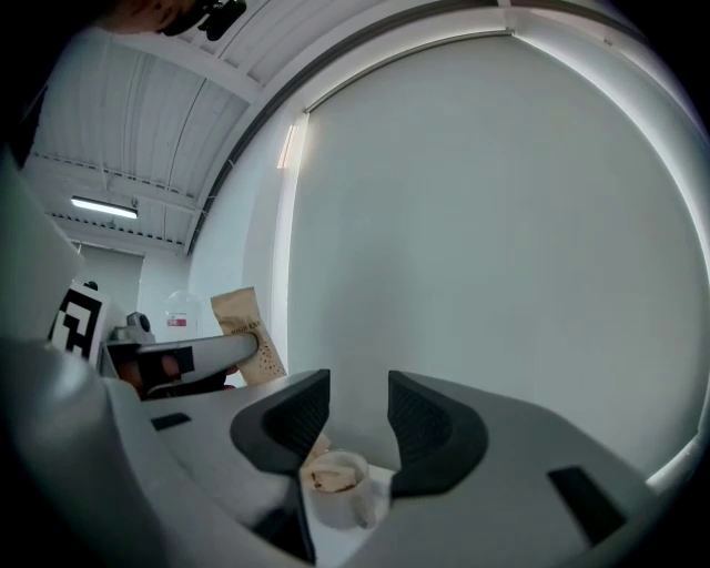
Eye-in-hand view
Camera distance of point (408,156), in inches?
16.1 in.
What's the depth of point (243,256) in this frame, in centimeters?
53.2 cm.
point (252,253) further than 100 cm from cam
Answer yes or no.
No.
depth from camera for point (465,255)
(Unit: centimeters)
30.9 cm.
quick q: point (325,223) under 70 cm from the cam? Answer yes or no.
Yes.
